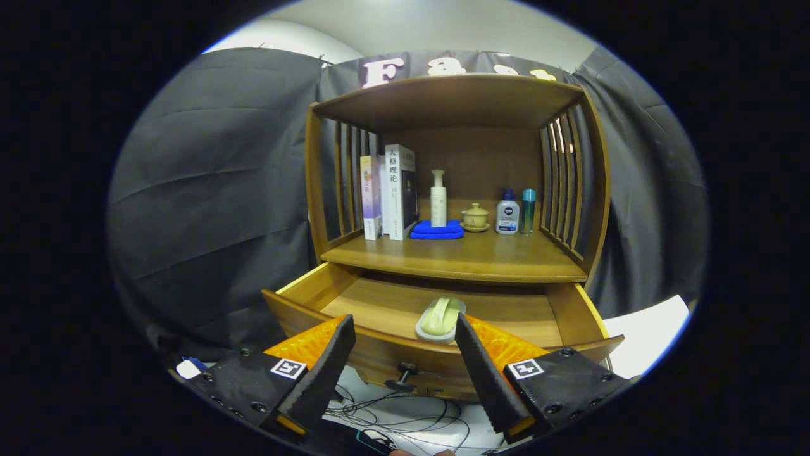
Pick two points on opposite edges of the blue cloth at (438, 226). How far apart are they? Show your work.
True size ≈ 11.9 cm
Endpoints: (414, 226), (461, 226)
Apparent size = 461 − 414 = 47 px
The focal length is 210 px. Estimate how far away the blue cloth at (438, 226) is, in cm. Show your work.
Distance from the camera = focal length × true size / apparent size = 210 × 11.9 / 47 = 53.2 cm
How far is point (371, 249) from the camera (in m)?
0.445
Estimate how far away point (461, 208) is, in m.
0.626
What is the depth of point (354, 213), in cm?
53.0
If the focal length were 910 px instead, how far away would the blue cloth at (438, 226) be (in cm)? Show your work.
Distance from the camera = focal length × true size / apparent size = 910 × 11.9 / 47 = 230.4 cm
